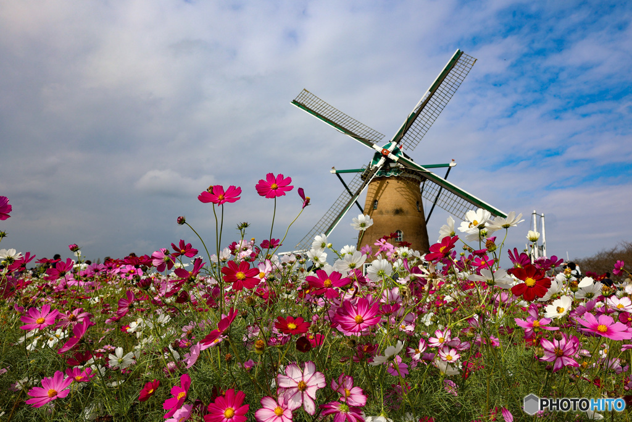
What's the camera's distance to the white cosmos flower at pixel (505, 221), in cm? 82.2
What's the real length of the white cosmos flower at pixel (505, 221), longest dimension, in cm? 7.0
